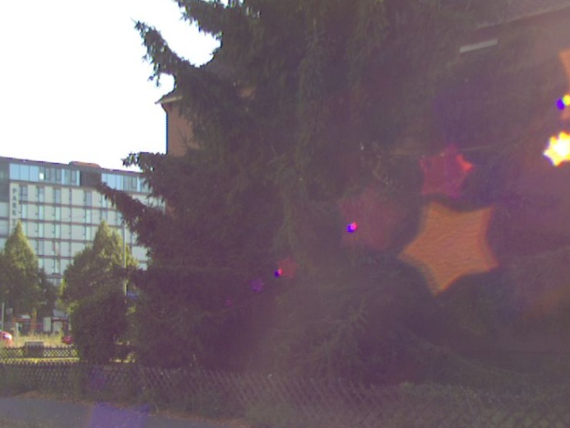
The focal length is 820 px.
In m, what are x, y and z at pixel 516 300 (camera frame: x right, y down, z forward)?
(3.66, 1.36, 13.57)

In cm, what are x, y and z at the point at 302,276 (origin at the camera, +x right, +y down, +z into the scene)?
(29, 110, 1471)

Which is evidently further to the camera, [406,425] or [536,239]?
[536,239]

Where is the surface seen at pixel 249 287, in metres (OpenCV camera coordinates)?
(-0.66, 1.31, 15.06)

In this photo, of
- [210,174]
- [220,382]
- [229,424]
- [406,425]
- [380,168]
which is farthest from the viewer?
[380,168]

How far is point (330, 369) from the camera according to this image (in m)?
12.2

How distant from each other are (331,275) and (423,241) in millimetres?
1762

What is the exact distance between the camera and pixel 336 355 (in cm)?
1185

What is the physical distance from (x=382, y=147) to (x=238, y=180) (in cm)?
361

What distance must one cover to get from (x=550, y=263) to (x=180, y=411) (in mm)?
6196

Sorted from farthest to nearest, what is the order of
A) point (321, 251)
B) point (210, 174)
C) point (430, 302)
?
point (210, 174) > point (430, 302) > point (321, 251)

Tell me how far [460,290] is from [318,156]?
336 cm

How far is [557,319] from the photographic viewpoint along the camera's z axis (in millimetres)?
15672

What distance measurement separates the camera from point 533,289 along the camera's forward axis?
13.4 m

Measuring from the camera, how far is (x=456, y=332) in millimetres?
17057

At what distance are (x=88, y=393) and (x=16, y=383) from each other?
214cm

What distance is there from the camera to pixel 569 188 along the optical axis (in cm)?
2152

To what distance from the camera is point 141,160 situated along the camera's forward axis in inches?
672

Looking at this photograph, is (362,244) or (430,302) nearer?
(362,244)

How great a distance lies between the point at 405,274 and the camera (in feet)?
50.8

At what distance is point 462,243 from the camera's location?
14.2 meters

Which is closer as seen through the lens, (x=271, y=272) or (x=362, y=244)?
(x=362, y=244)

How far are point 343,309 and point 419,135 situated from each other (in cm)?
661
